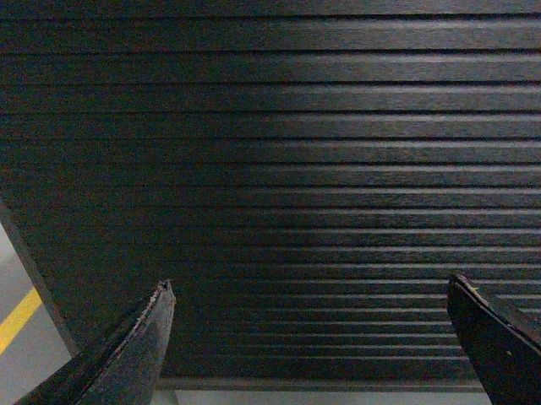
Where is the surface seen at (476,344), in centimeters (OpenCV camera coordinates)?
(4.7, 3.3, 8.0)

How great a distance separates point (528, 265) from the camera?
33.6cm

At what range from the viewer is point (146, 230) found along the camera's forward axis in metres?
0.33

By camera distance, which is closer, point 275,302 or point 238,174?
point 238,174

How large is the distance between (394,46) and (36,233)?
0.36 m

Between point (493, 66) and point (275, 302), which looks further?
point (275, 302)

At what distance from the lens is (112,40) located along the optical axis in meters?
0.24

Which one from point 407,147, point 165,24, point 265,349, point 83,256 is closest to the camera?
point 165,24

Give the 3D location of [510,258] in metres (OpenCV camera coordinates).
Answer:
(0.230, 0.050, 0.334)

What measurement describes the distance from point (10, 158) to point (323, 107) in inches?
10.78

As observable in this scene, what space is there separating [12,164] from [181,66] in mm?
183

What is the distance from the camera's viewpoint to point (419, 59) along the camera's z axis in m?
0.25

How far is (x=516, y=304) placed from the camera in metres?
0.36

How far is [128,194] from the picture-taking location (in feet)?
1.01

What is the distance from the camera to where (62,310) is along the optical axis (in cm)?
38.0

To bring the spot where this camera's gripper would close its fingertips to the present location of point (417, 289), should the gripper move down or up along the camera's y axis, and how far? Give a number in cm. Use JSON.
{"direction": "down", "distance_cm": 6.4}

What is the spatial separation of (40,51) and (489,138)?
35.9 centimetres

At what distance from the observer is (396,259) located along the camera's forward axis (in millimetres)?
340

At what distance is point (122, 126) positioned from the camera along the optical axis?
10.91 inches

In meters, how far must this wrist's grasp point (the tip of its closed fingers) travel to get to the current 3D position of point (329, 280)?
0.26

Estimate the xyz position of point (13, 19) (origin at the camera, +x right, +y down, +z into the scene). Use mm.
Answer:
(-189, -135, 241)

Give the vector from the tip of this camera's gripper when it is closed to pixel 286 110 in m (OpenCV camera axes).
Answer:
(-0.003, -0.101, 0.170)

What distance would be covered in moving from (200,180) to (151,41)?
114mm

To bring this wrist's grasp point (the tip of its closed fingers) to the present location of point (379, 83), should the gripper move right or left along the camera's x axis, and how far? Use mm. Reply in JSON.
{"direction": "right", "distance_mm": 70}

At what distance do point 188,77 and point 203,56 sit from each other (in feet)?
0.07

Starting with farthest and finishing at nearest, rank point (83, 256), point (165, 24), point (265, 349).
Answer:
1. point (265, 349)
2. point (83, 256)
3. point (165, 24)

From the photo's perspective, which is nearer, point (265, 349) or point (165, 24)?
point (165, 24)
